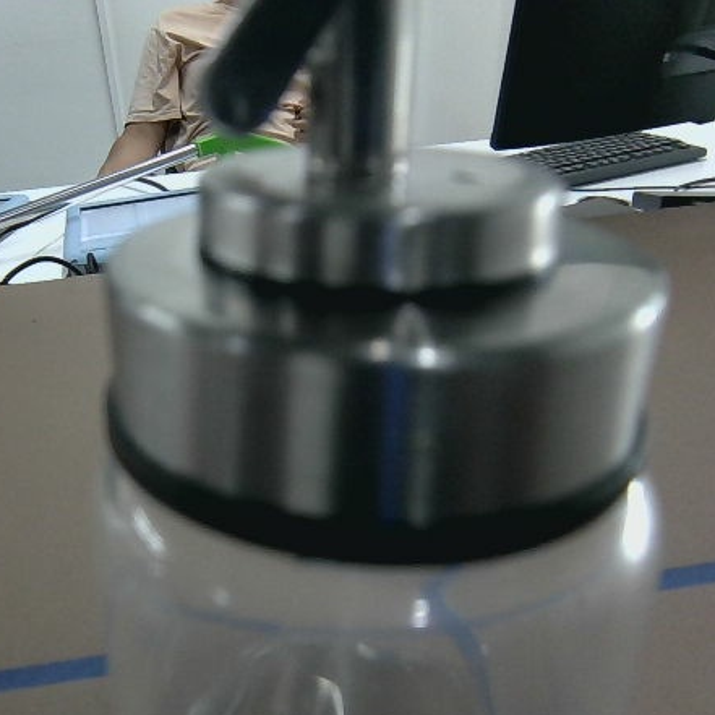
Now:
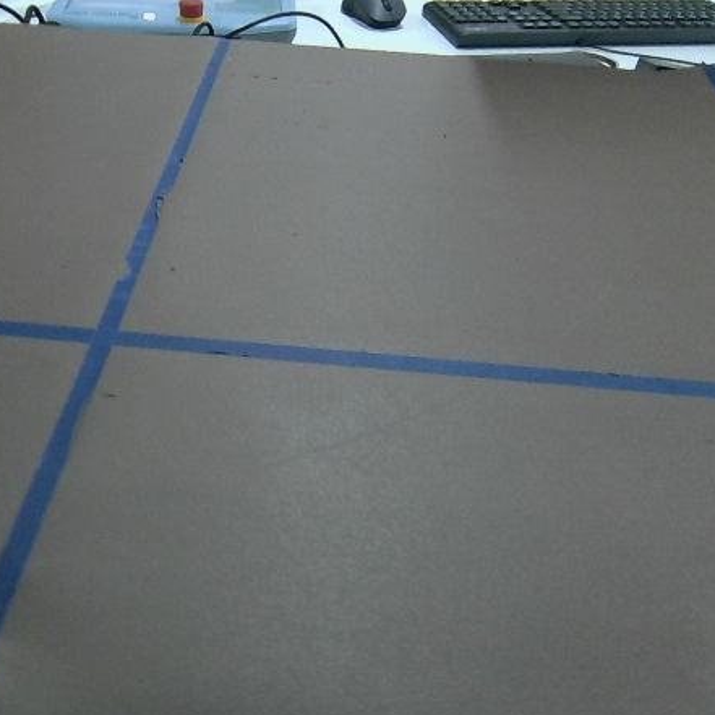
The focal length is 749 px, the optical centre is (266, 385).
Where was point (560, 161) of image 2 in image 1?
[711, 303]
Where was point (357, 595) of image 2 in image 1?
out of view
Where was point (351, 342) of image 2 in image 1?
[714, 546]
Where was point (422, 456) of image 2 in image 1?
out of view
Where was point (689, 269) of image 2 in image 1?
out of view
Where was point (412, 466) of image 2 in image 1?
out of view
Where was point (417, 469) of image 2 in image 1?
out of view
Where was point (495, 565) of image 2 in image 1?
out of view
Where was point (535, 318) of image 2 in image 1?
out of view
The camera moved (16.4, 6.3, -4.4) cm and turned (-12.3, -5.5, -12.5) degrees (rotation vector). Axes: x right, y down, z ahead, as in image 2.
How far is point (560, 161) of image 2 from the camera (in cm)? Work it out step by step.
Same point in image 1: (711, 303)
Lens distortion: small
Corrected for the turn = (711, 303) rotated by (12.3, 5.5, 12.5) degrees = (859, 243)
Disparity in x = 859 − 560 = 299 px
Pixels from centre = 859 − 266 = 593 px
Depth = (focal length × move right − pixels from centre × move ahead) ÷ disparity = (749 × 16.4 − 593 × (-4.4)) ÷ 299 = (12283.6 − (-2609.2)) ÷ 299 = 14892.8 ÷ 299 = 49.8 cm
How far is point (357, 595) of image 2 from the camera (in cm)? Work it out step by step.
Same point in image 1: out of view, so can't triangulate
Depth ≈ 25.0 cm
